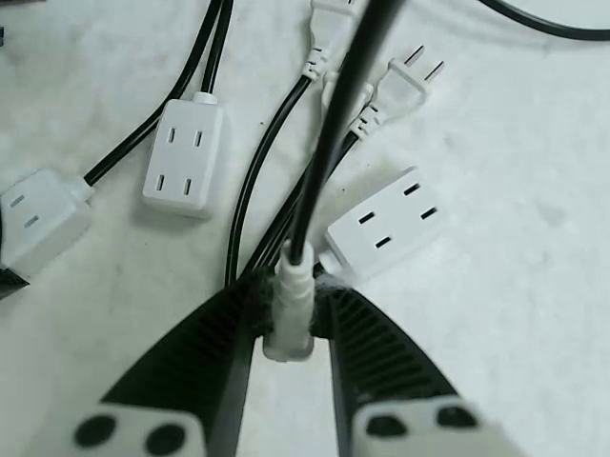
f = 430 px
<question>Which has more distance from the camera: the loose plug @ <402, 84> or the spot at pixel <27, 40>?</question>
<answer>It would be the spot at pixel <27, 40>.</answer>
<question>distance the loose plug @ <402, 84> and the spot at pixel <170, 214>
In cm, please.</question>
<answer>About 12.3 cm apart.</answer>
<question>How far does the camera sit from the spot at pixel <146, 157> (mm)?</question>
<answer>Maybe 207 mm.</answer>
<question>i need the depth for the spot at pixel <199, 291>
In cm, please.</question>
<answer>I'd estimate 19.1 cm.</answer>
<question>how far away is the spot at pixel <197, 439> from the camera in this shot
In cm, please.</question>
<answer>I'd say 7.0 cm.</answer>
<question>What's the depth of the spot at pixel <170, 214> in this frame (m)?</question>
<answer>0.200 m, roughly.</answer>
